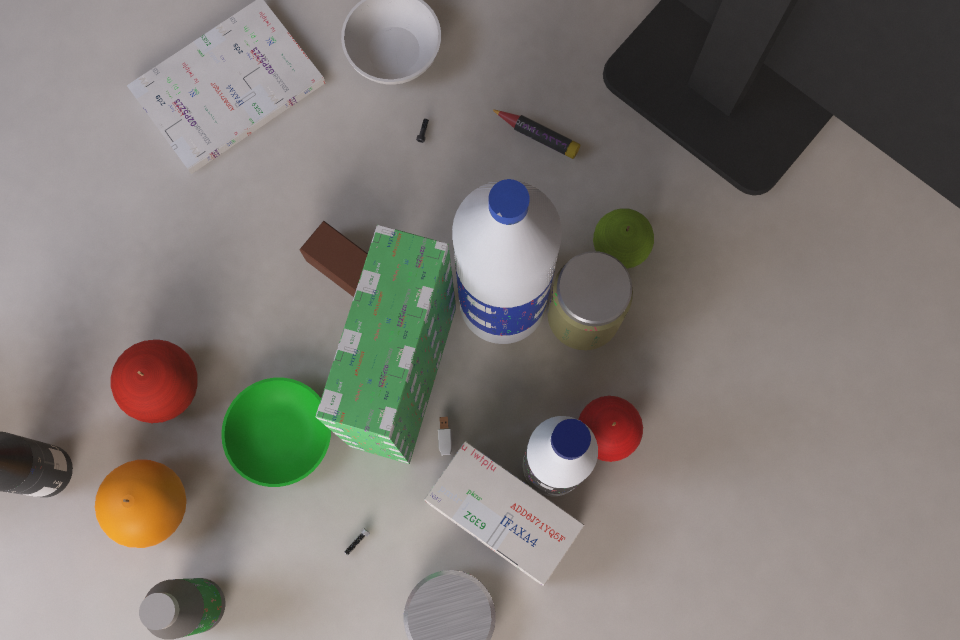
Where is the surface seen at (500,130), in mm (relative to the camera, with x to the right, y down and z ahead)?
(22, -200, 1117)

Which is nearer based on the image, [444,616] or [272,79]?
[444,616]

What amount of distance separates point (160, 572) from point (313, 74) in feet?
1.733

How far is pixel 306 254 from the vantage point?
3.422 ft

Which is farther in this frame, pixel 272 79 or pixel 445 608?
pixel 272 79

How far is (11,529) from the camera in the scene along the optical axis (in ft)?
3.371

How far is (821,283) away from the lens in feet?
3.535

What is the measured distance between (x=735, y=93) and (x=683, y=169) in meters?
0.094

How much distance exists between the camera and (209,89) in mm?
1115

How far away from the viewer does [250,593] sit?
101.2 cm

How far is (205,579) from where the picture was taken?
1.005m

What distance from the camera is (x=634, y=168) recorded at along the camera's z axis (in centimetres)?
110.7

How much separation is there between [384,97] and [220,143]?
178 millimetres

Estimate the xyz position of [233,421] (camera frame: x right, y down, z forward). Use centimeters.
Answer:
(-24.0, 9.9, 103.2)

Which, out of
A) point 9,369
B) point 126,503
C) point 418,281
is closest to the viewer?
point 418,281

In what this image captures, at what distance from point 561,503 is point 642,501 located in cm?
7.9

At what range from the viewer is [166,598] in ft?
2.901
